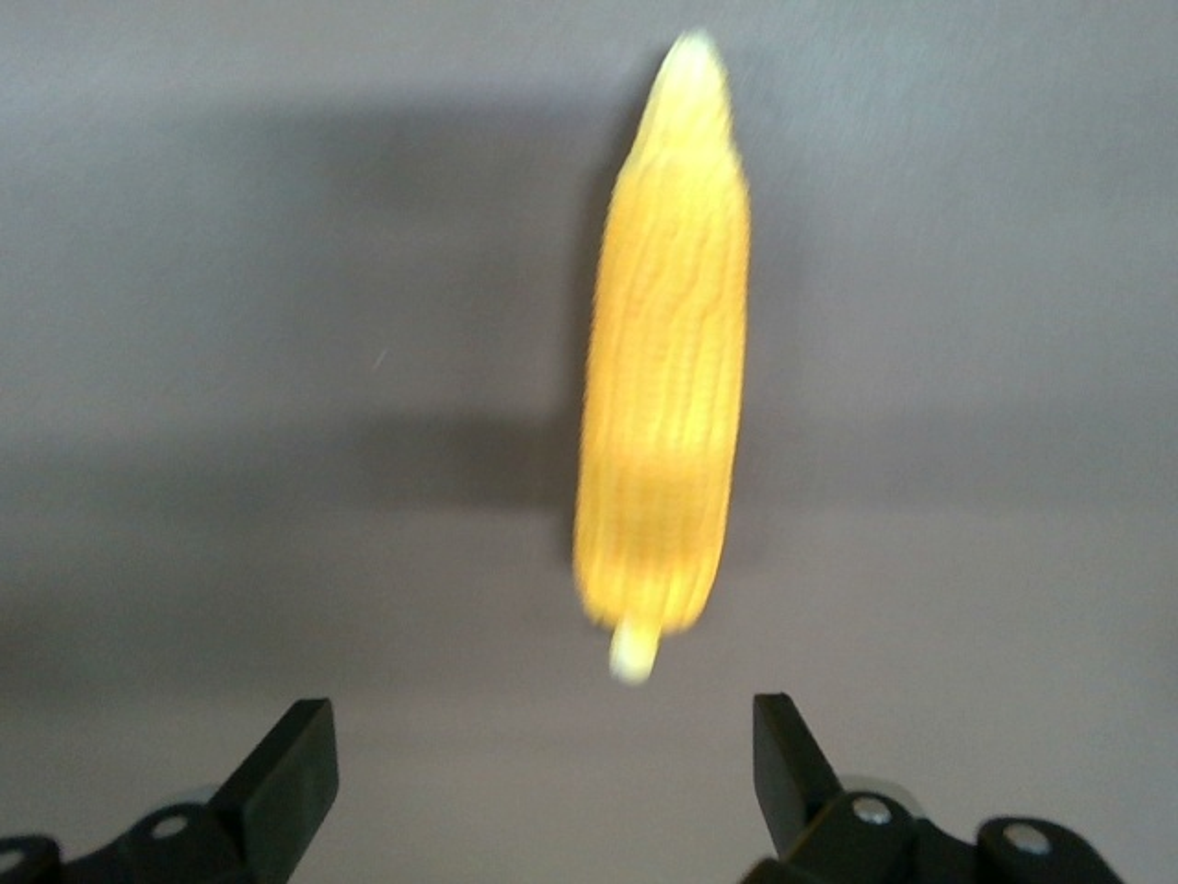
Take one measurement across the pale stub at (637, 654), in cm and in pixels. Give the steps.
True size ≈ 1.7 cm
Edge pixels: (610, 645), (654, 660)
Size in pixels = √((654 − 610)² + (660 − 645)²) = 46 px
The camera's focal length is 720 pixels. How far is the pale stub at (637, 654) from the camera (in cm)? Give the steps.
Distance = focal length × true size ÷ size in pixels = 720 × 1.7 ÷ 46 = 26.6 cm
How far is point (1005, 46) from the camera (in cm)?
20.2
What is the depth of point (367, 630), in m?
0.298
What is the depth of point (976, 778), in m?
0.313
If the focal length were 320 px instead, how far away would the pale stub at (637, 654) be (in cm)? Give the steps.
Distance = focal length × true size ÷ size in pixels = 320 × 1.7 ÷ 46 = 11.8 cm
